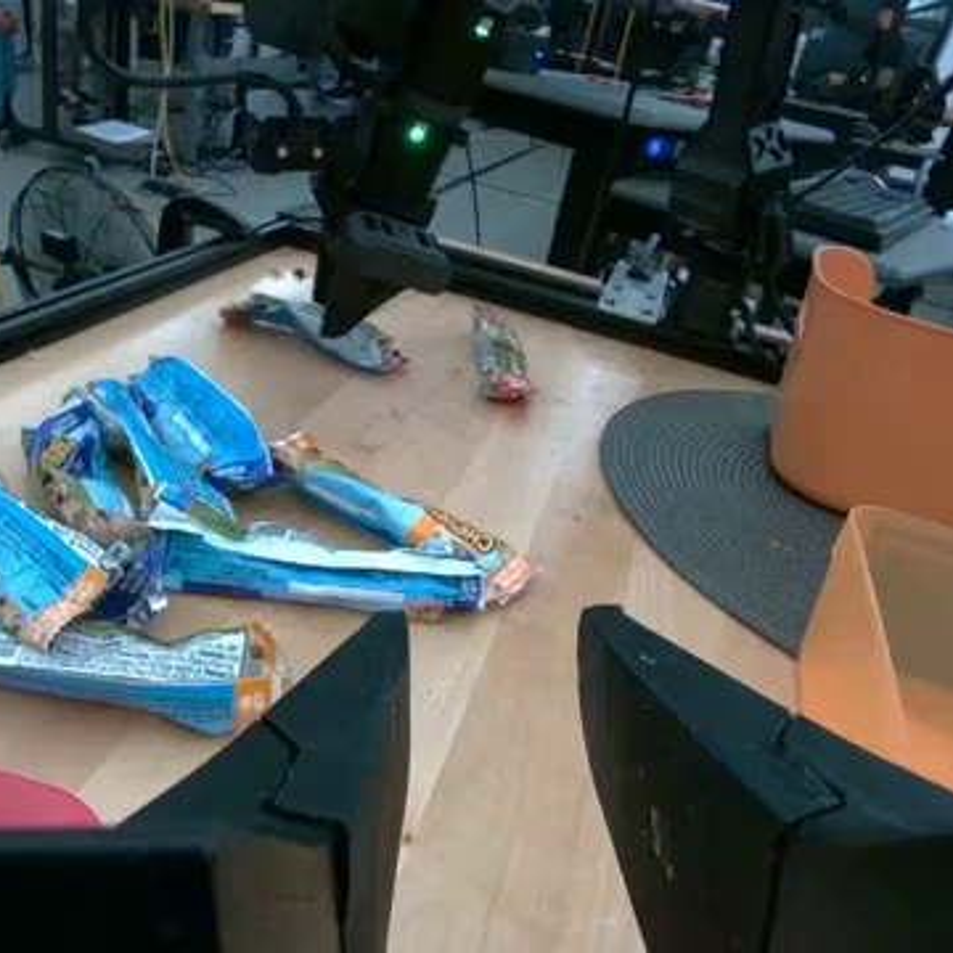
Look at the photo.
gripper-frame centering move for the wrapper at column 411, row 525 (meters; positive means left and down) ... (+0.010, +0.083)
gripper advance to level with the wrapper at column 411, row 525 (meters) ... 0.236
